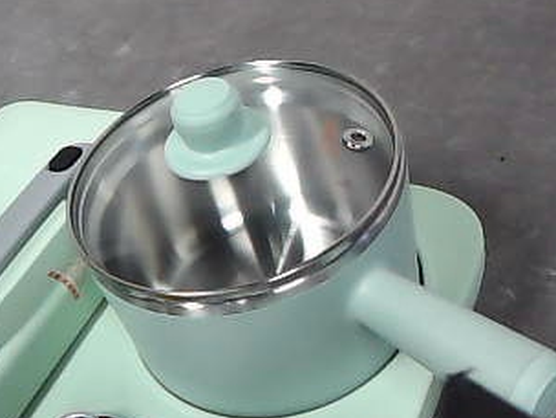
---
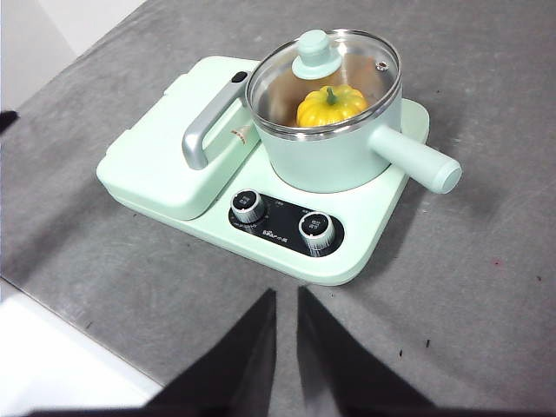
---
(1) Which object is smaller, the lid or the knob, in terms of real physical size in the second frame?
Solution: The knob
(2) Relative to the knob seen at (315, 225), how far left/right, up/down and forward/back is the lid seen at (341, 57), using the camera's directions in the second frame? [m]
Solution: 0.023 m to the right, 0.158 m up and 0.010 m back
